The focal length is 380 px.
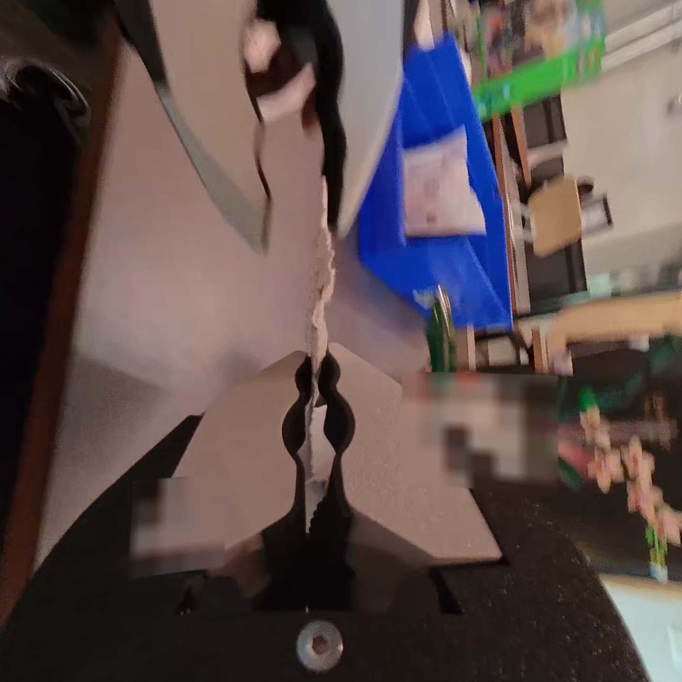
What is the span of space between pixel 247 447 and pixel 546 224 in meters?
2.312

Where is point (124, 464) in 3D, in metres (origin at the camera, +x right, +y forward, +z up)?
(-0.094, 0.155, -0.055)

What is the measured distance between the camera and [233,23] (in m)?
0.109

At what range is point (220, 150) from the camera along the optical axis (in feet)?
0.391

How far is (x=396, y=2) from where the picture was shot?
12.5 cm

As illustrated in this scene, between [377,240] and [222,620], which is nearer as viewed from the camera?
[222,620]

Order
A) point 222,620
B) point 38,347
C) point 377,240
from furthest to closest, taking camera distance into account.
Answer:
point 377,240 > point 38,347 > point 222,620

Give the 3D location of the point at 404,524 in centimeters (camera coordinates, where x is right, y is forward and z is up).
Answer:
(1.1, 6.6, -3.4)

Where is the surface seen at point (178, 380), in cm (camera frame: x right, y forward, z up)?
(-8.3, 18.6, -2.1)

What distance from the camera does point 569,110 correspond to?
204.35 inches

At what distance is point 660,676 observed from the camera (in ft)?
10.640

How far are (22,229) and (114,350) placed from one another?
0.179 meters

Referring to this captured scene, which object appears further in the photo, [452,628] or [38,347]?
[38,347]

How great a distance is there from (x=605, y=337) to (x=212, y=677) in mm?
565

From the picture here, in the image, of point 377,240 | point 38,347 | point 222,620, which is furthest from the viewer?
point 377,240

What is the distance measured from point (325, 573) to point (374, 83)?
0.804ft

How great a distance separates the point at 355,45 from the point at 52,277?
0.874 feet

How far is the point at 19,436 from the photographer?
0.230 m

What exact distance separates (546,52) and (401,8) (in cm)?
94.0

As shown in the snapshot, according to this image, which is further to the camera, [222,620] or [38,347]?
[38,347]

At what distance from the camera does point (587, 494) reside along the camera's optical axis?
36.0 centimetres

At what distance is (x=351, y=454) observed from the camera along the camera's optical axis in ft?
0.265

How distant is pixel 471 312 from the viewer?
0.510 m
